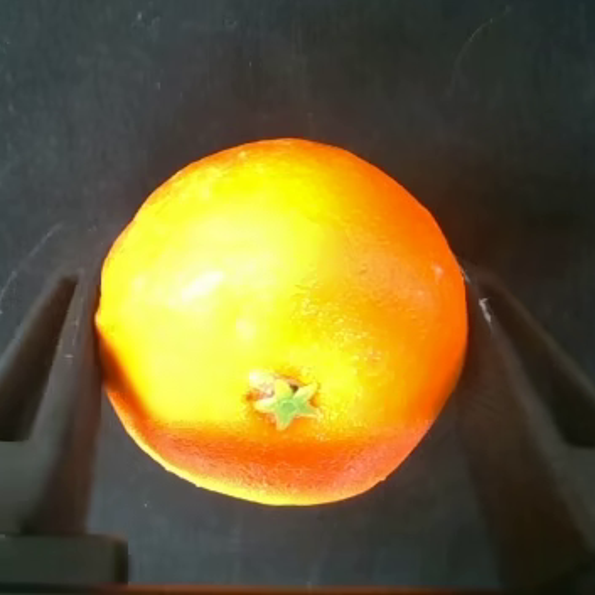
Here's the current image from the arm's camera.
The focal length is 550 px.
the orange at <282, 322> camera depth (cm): 8.7
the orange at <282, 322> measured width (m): 0.067
